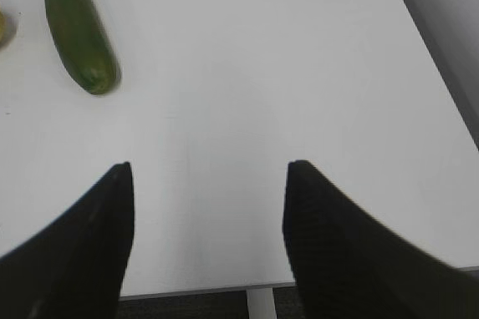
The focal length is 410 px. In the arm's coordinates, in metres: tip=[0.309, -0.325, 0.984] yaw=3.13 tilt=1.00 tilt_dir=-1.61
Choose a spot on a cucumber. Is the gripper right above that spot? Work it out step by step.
Cucumber: at (79, 41)
Going straight down, the gripper lands at: (191, 298)
Error right in the picture ≈ -0.113 m
Error up in the picture ≈ 0.226 m
Picture right, in the arm's axes = (cos(yaw), sin(yaw)) = (cos(3.13), sin(3.13)) = (-1.000, 0.012)
Picture up, in the arm's axes = (-sin(yaw), cos(yaw)) = (-0.012, -1.000)
Move = error right × picture right + error up × picture up = -0.113 × (-1.000, 0.012) + 0.226 × (-0.012, -1.000) = (0.110, -0.227) m
Goal = tip + move = (0.309, -0.325) + (0.110, -0.227) = (0.419, -0.552) m
Length of the move = √(0.110² + (-0.227)²) = 0.252 m
Lined up (within 0.02 m)? 0.252 ≥ 0.02, so no
